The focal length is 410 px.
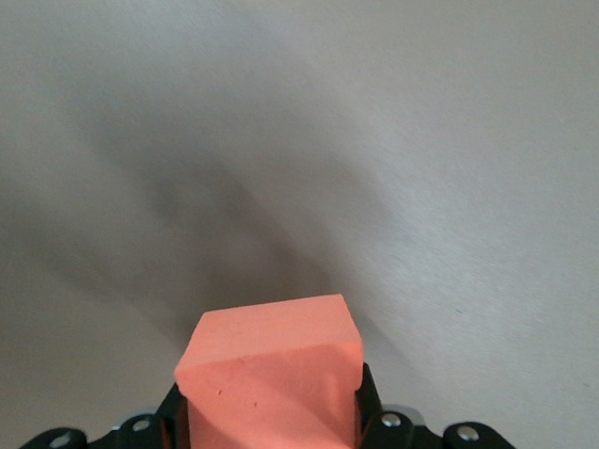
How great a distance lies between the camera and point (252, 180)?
207 millimetres

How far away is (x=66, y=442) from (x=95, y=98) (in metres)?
0.165

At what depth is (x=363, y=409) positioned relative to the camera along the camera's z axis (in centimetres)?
12.2

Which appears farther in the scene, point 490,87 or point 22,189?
point 22,189

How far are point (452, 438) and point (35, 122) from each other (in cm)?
23.2

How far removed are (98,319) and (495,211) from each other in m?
0.210

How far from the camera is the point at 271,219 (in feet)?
0.680

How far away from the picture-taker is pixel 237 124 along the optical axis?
0.205 m

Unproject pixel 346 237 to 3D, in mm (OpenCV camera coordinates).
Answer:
(23, 6, 205)

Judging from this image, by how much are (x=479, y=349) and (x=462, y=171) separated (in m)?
0.090

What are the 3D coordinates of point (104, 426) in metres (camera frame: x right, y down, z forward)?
(-0.106, 0.110, 0.223)

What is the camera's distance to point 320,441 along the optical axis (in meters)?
0.131

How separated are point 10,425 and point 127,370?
0.076 m

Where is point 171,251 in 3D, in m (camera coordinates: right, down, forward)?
(-0.066, 0.014, 0.212)

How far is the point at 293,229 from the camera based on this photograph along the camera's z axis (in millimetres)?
207

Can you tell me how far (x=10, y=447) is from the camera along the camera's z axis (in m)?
0.227

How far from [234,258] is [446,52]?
0.144 m

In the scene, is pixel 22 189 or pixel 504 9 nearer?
pixel 504 9

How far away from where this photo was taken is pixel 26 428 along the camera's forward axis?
0.226 meters

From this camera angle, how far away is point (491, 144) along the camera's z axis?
19.7cm
